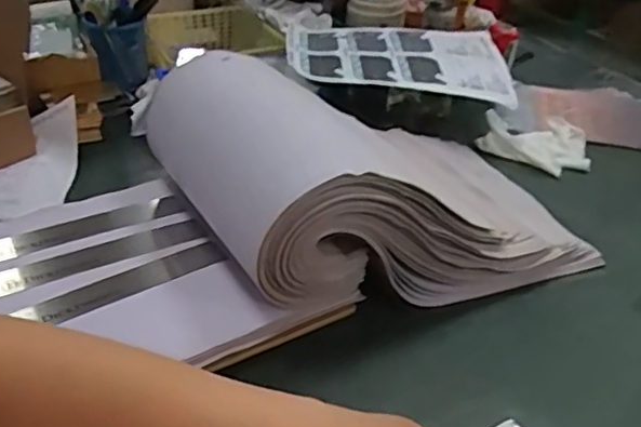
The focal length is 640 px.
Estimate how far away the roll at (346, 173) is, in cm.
62.1
